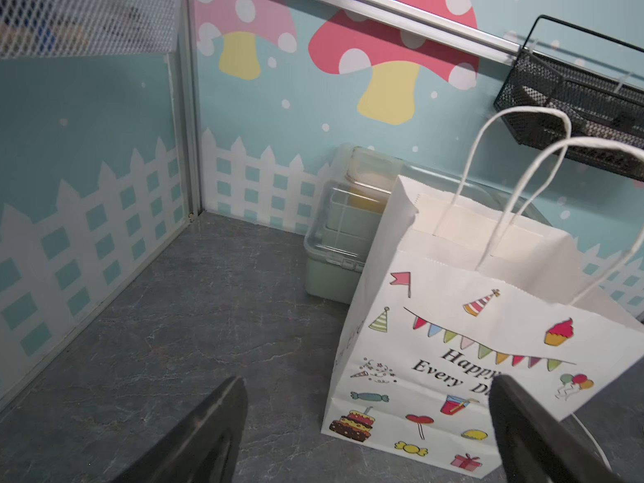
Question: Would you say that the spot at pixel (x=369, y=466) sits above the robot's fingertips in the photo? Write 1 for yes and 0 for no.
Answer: 0.

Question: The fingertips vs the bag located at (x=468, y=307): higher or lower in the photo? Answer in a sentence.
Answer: In the photo, the fingertips appear lower than the bag located at (x=468, y=307).

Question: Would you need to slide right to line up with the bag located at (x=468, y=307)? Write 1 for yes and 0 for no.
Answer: 1

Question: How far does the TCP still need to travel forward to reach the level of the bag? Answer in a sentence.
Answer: The gripper's remaining advance to be level with the bag is 9.5 cm.

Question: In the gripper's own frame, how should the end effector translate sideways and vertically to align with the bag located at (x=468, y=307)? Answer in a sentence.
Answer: The in-plane displacement from the gripper axis to the bag located at (x=468, y=307) amounts to 7.5 cm to the right and 4.3 cm down.

